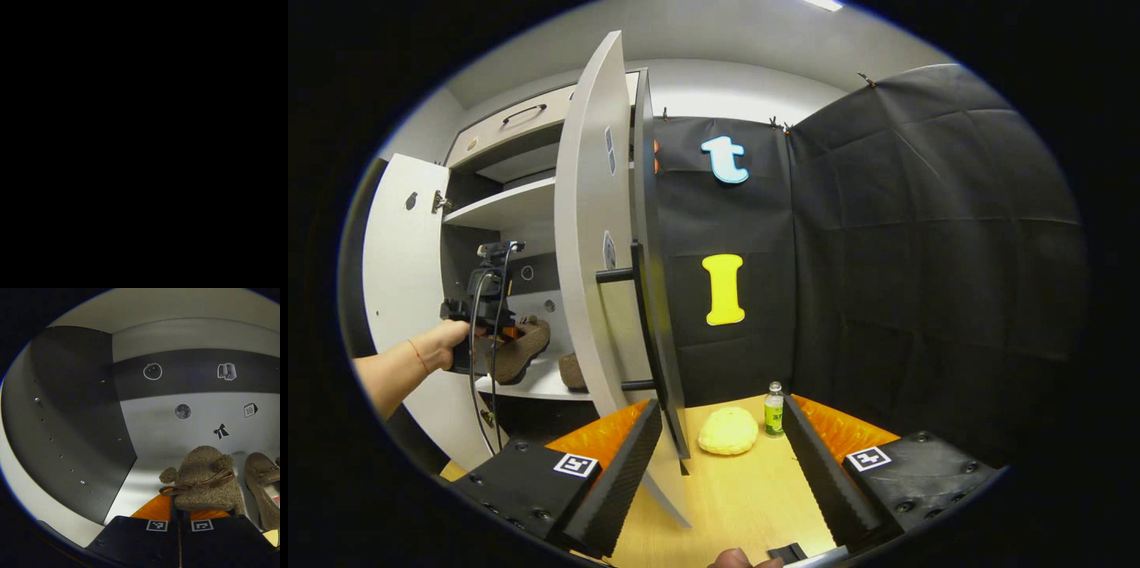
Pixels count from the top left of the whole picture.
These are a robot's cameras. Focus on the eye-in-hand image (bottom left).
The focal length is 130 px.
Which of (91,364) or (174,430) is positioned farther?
(174,430)

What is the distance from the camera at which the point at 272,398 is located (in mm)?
167

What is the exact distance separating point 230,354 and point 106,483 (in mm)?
423

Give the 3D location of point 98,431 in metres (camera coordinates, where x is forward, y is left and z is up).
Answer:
(0.250, 0.087, -0.008)

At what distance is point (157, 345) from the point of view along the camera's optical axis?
225 mm

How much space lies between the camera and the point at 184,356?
0.22 m

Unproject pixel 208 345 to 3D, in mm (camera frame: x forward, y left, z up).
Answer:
(186, -127, 209)

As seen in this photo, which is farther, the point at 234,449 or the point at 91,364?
the point at 234,449

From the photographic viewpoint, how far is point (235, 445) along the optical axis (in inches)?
10.39

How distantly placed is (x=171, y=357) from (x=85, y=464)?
0.977ft

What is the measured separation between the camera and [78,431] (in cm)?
19.9

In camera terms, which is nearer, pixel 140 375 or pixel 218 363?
pixel 218 363

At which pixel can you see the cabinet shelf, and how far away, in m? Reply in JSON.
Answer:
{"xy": [140, 482], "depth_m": 0.290}

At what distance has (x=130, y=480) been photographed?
305 millimetres

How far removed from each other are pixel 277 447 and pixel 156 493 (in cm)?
41.0

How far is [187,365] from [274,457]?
38.4 centimetres

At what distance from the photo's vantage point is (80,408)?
0.672 ft

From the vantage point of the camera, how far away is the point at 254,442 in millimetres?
237
